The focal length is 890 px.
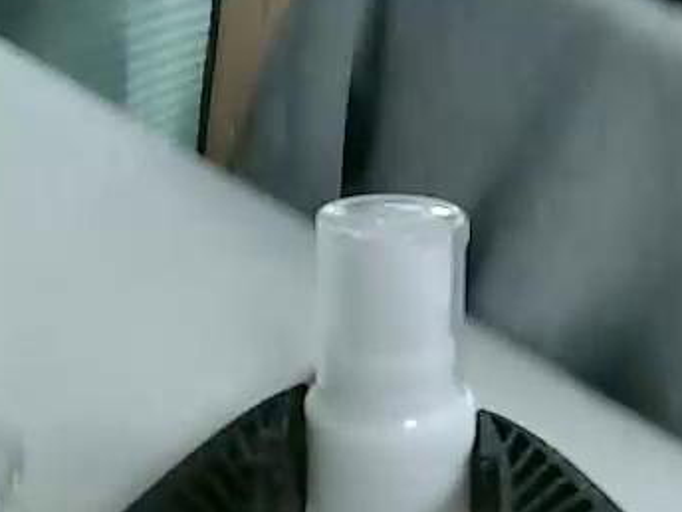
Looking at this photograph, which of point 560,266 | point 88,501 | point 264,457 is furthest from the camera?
point 560,266

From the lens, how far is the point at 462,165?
54.4cm

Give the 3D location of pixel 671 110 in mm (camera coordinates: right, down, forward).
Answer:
(170, -75, 450)

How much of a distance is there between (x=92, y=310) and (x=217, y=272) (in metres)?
0.077

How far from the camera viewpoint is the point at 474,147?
21.03 inches

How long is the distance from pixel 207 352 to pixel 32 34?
0.692 m

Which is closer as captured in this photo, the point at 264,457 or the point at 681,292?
the point at 264,457

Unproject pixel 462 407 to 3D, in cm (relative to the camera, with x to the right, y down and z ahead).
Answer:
(1.7, 2.1, 12.3)

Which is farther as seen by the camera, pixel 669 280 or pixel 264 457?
pixel 669 280

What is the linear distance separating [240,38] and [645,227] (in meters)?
0.844

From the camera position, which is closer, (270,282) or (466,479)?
(466,479)

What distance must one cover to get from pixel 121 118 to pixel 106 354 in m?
0.219

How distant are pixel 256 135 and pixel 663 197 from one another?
282 mm

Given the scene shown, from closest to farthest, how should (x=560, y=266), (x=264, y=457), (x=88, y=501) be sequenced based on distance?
(x=264, y=457) → (x=88, y=501) → (x=560, y=266)

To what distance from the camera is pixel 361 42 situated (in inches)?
22.03

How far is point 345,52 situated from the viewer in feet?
1.849

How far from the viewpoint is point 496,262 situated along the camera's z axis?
0.552 metres

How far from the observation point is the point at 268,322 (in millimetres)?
499

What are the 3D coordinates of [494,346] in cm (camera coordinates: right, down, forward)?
(9.4, 5.5, 53.8)

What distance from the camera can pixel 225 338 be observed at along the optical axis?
0.480 metres

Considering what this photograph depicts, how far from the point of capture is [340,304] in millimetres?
117

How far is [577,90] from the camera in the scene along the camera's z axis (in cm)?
47.7

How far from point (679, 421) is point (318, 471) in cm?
45.0
